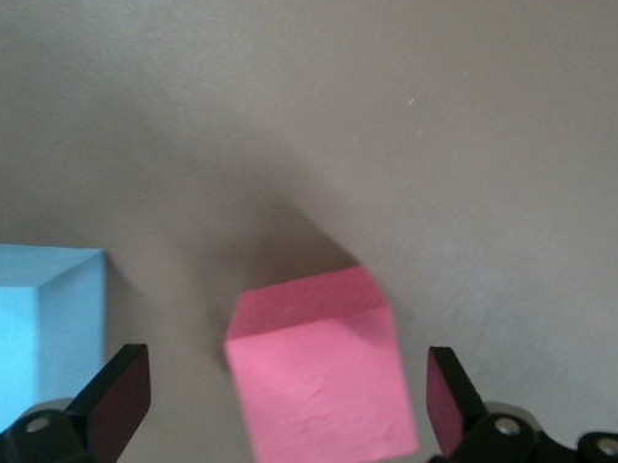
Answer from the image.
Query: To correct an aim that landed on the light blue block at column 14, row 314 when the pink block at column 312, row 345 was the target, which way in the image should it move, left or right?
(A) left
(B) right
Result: (B)
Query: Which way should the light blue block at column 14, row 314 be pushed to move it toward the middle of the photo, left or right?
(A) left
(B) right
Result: (B)
